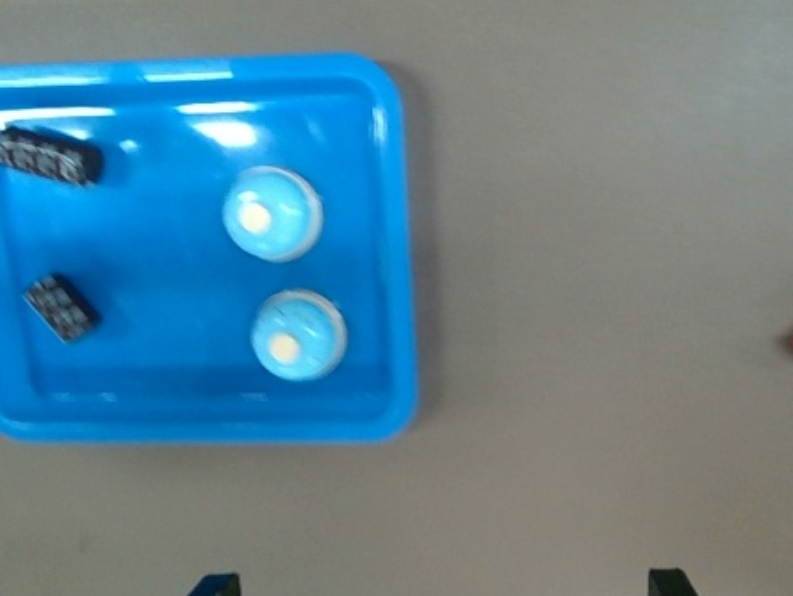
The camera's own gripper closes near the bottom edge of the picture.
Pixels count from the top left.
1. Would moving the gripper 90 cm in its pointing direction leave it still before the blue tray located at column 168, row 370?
nope
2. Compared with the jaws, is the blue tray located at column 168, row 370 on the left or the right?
Going by the photo, left.
